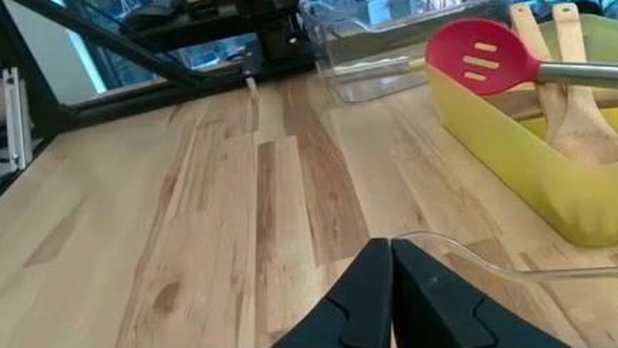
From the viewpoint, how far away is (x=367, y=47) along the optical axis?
57.6 cm

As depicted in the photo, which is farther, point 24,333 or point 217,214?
point 217,214

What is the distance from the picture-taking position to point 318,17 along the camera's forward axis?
0.570 meters

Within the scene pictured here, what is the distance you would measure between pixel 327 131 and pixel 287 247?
194mm

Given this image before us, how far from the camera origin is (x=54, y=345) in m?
0.333

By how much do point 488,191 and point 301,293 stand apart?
6.49 inches

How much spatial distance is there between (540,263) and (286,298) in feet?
0.547

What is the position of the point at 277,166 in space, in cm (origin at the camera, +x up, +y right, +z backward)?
(0.8, -3.1, -47.9)

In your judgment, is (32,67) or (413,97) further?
(32,67)

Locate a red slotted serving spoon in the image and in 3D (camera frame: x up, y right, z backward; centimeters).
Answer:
(484, 57), at (11.0, 16.6, -42.2)

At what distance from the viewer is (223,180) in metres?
0.481

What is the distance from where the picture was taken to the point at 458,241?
1.033 ft

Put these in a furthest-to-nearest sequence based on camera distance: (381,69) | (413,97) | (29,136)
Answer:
(29,136) → (381,69) → (413,97)

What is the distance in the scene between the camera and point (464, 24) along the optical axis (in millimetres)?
427

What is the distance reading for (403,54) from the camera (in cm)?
58.6

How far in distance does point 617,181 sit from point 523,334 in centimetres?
24.4

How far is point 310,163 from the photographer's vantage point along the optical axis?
468 millimetres

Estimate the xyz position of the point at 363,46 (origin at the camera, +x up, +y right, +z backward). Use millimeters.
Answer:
(160, 69, -575)
